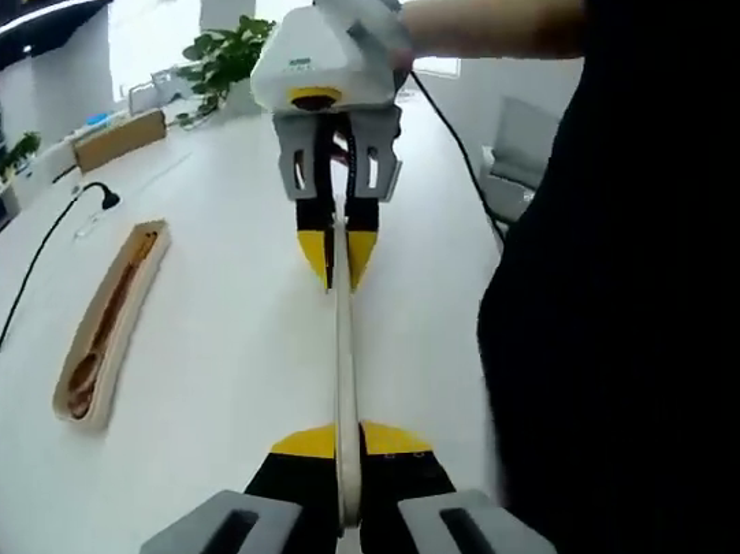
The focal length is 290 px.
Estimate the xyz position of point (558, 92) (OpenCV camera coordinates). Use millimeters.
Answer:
(1494, -1470, 1565)

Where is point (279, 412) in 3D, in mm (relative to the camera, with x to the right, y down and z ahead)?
(-54, 81, 155)

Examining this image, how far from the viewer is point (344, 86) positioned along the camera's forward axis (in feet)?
0.388

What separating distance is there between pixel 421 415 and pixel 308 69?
0.198 meters

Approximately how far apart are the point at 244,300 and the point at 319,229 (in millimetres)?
83

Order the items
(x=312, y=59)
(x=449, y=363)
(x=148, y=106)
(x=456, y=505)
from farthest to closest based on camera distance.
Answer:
(x=148, y=106), (x=449, y=363), (x=312, y=59), (x=456, y=505)

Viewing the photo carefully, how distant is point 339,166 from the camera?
0.405 meters

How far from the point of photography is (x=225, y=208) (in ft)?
1.022

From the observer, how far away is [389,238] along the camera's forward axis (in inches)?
11.18

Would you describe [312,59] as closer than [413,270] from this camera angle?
Yes

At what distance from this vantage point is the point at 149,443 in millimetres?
120

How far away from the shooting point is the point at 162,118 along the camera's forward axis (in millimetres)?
584

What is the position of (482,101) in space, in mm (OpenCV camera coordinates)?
(891, -1386, 1860)

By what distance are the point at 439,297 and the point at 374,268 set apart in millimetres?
61

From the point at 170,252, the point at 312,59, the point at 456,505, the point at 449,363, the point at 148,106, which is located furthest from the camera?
the point at 148,106

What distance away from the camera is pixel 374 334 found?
20.3cm

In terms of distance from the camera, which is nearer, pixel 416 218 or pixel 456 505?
pixel 456 505

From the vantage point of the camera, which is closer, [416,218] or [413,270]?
[413,270]

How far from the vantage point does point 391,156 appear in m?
0.178

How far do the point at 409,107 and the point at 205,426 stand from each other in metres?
0.947

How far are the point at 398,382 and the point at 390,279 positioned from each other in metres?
0.093

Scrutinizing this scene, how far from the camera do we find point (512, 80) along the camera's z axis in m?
1.663

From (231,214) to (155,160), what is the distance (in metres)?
0.385
